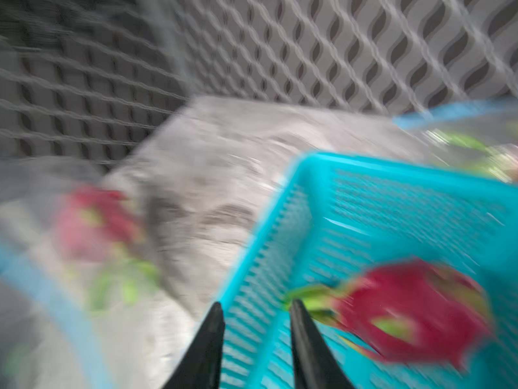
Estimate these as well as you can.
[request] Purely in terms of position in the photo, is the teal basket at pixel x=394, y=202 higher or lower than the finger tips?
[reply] higher
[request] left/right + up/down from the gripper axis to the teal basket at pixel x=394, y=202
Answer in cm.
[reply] 17.3 to the right, 5.0 down
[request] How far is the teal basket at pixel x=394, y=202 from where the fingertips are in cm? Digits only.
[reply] 25.8
